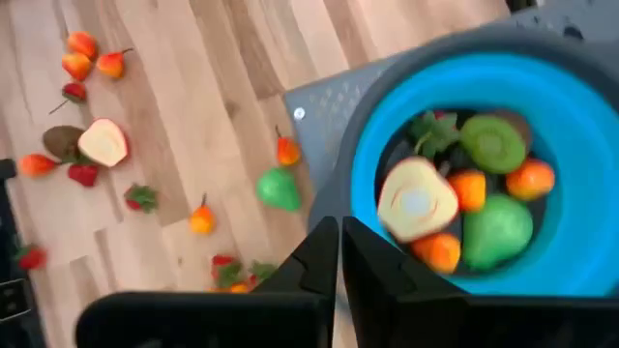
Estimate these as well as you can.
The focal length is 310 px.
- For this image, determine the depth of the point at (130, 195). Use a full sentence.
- From where the picture was taken, the point at (130, 195) is about 38.6 centimetres away.
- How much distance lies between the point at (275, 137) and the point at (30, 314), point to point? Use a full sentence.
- From the point at (275, 137) to the point at (30, 314) it is 39.0 centimetres.
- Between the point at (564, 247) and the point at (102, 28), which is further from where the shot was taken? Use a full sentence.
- For the point at (102, 28) versus the point at (564, 247), the deeper object is the point at (102, 28).
